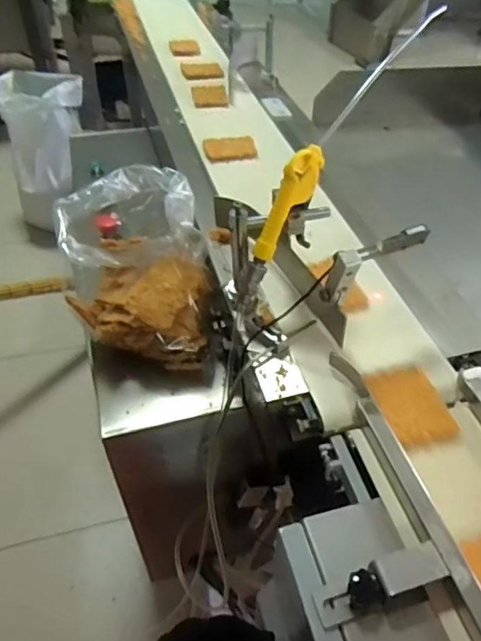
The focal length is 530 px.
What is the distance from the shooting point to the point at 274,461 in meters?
0.739

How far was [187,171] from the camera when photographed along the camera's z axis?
914 mm

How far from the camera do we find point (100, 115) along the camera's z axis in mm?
2100

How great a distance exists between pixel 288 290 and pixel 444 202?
1.181 feet

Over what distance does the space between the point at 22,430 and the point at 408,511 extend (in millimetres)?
1110

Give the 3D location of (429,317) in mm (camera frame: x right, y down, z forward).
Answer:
(232, -4, 637)

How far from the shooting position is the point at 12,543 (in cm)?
114.5

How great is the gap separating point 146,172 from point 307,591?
548mm

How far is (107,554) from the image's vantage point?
3.618 feet

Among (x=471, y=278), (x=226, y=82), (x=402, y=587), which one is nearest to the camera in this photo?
(x=402, y=587)

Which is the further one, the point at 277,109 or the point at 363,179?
the point at 277,109

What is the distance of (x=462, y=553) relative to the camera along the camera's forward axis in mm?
394

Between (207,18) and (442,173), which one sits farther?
(207,18)

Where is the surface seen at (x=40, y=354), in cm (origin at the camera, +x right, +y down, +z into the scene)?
(-52.6, 9.3, 147.8)

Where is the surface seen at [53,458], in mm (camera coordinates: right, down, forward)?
(-418, 315, 1239)

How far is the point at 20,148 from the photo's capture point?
180.7 cm

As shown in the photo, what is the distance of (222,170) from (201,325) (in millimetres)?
322

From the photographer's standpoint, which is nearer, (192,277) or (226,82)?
(192,277)

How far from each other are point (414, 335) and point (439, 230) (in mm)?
253

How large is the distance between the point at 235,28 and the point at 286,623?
107.2cm

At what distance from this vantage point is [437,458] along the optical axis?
484 millimetres

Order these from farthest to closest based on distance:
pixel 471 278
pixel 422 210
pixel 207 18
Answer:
pixel 207 18 > pixel 422 210 > pixel 471 278

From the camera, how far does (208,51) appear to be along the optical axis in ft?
4.285
